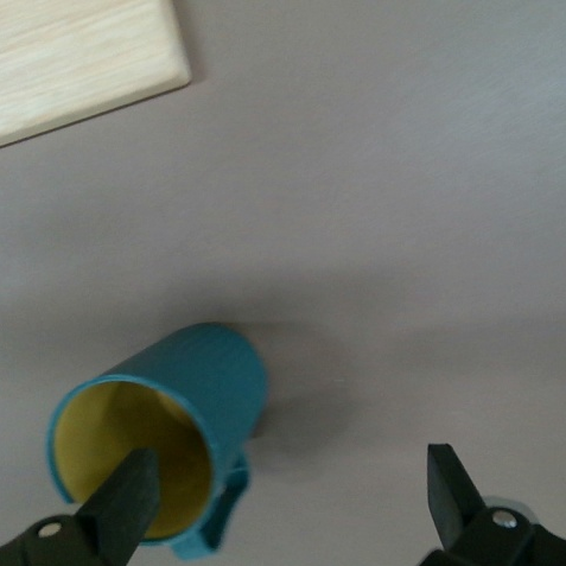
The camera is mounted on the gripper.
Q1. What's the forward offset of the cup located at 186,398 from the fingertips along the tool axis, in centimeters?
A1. 1.7 cm.

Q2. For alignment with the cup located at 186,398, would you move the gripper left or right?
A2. Left.

